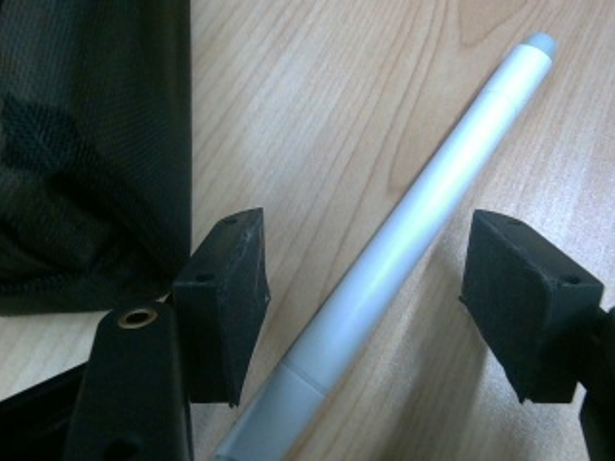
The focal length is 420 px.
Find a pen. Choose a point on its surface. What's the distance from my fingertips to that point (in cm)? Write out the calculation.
Where the fingertips would meet: pixel (364, 258), depth ≈ 11.4 cm
Pen: pixel (306, 373), depth ≈ 9.5 cm
Forward = object depth - fingertip depth = 9.5 - 11.4 = -1.9 cm
Right of the fingertips ≈ -1.5 cm
Down from the fingertips ≈ 2.5 cm
Straight-line distance = sqrt(forward^2 + right^2 + down^2) = sqrt((-1.9)^2 + (-1.5)^2 + 2.5^2) = 3.5 cm
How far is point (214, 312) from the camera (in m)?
0.07
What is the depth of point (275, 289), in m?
0.11
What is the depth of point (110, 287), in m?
0.09
